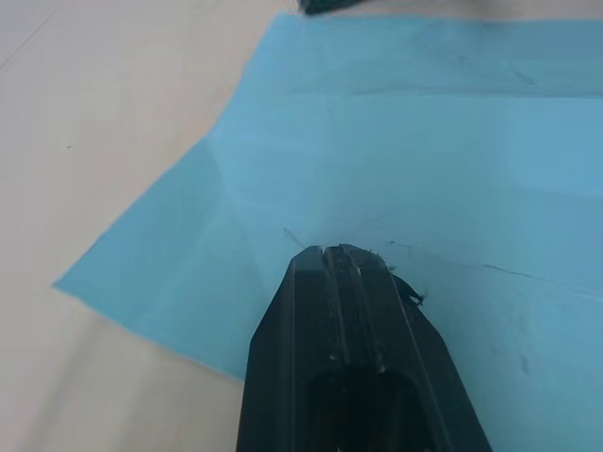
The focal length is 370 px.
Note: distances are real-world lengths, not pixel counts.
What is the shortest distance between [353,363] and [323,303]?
1.1cm

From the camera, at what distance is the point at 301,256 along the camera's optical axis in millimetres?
82

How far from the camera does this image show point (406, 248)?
97 millimetres

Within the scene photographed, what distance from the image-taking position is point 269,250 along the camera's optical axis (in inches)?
4.05

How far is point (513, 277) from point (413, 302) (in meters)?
0.03

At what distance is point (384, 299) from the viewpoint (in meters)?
0.07

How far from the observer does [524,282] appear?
8.5 cm

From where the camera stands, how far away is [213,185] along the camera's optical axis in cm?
11.6

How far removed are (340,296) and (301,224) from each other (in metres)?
0.04

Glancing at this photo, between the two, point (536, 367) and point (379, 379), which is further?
point (536, 367)

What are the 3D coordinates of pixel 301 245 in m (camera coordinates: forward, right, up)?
(0.101, 0.000, -0.005)

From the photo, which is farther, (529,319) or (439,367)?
(529,319)

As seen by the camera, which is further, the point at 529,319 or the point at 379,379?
the point at 529,319

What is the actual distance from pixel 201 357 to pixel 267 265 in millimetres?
28

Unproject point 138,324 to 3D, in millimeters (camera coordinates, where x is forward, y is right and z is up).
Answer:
(92, -41, -25)

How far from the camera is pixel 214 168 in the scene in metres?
0.12

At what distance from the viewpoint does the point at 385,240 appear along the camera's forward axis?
0.326 feet

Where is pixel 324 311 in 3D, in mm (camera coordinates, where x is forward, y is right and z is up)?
(62, 4, -14)

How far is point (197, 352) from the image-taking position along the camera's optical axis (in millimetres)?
87
